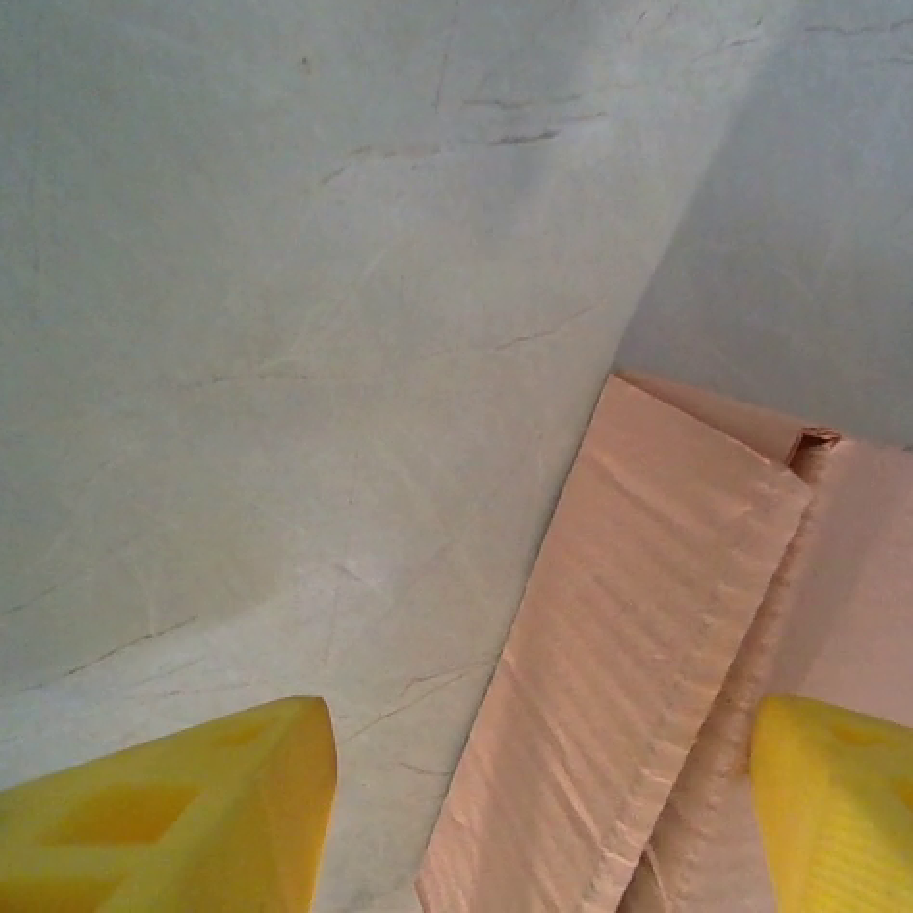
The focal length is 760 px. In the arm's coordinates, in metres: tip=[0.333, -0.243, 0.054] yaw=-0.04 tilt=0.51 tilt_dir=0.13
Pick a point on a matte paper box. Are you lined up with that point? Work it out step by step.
Matte paper box: at (736, 551)
Spot straight below the gripper: (437, 607)
Gap right in the picture ≈ 0.023 m
Gap up in the picture ≈ 0.022 m
Picture right, in the arm's axes = (cos(yaw), sin(yaw)) = (cos(-0.04), sin(-0.04)) = (0.999, -0.040)
Picture up, in the arm's axes = (-sin(yaw), cos(yaw)) = (0.040, 0.999)
Move = gap right * picture right + gap up * picture up = 0.023 * (0.999, -0.040) + 0.022 * (0.040, 0.999) = (0.024, 0.021) m
Goal = tip + move = (0.333, -0.243) + (0.024, 0.021) = (0.357, -0.222) m
Length of the move = sqrt(0.024^2 + 0.021^2) = 0.032 m
Lined up (within 0.02 m)? 0.032 >= 0.02, so no
